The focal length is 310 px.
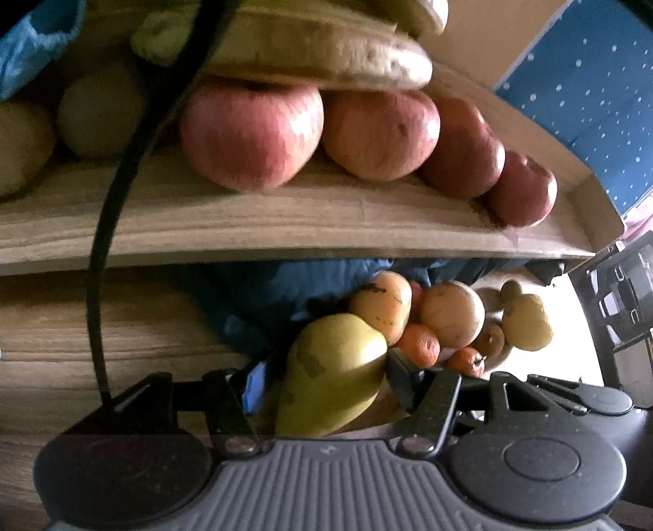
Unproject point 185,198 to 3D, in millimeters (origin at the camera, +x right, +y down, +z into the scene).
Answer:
(-65, -38, 122)

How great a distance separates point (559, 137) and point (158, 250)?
40.7 centimetres

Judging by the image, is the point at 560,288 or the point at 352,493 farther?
the point at 560,288

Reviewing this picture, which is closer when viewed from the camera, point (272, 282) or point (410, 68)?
point (410, 68)

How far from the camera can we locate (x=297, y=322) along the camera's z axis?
0.534 ft

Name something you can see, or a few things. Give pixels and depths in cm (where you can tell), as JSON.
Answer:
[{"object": "black cable", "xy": [102, 261]}, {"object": "yellow-green pear", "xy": [333, 374], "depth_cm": 12.6}]

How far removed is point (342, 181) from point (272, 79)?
0.269ft

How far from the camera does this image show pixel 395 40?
0.08m

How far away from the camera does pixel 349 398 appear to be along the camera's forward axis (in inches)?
5.03

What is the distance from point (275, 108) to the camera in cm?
9.5

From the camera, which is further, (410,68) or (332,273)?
(332,273)

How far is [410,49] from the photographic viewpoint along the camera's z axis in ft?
0.29

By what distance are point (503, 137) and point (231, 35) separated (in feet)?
0.84

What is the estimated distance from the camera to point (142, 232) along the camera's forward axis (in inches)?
4.27

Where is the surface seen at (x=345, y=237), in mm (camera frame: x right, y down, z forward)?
(8, -22, 147)

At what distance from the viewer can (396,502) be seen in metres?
0.04

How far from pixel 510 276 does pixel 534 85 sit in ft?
0.69

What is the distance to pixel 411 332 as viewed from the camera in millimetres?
193
